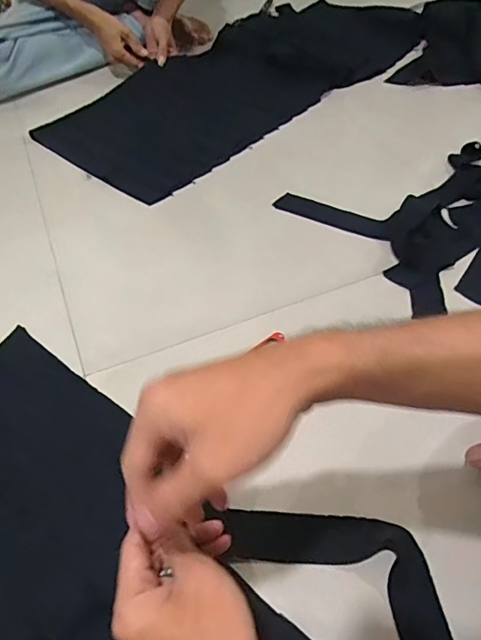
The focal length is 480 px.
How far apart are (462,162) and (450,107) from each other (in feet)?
0.743

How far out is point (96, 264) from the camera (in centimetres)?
70.0

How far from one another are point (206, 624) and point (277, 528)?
0.575 ft

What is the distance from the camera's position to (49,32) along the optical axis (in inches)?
42.46

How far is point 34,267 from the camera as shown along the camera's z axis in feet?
2.301

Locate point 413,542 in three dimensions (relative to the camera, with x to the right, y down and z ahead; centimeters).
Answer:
(15.6, 20.1, 43.9)

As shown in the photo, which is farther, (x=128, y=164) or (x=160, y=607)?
(x=128, y=164)

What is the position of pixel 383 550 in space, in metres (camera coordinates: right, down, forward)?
(0.128, 0.207, 0.436)

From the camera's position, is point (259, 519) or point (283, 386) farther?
point (259, 519)

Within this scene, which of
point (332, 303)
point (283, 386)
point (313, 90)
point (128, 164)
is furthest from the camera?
point (313, 90)

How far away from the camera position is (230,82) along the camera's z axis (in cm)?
103.9

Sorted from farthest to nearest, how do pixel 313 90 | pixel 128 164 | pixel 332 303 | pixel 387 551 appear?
pixel 313 90
pixel 128 164
pixel 332 303
pixel 387 551

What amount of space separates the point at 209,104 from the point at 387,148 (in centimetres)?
37.3

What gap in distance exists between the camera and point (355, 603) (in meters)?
0.410

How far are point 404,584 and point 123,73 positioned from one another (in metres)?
1.125

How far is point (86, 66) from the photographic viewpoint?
3.701ft

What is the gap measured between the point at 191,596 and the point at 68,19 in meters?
1.230

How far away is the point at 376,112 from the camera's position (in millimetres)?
964

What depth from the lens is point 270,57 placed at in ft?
3.525

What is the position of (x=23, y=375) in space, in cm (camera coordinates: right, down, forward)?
(-25.8, 6.6, 57.4)

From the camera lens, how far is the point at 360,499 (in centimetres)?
46.9

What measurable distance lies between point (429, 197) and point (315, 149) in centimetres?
24.0

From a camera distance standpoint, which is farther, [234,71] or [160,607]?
[234,71]
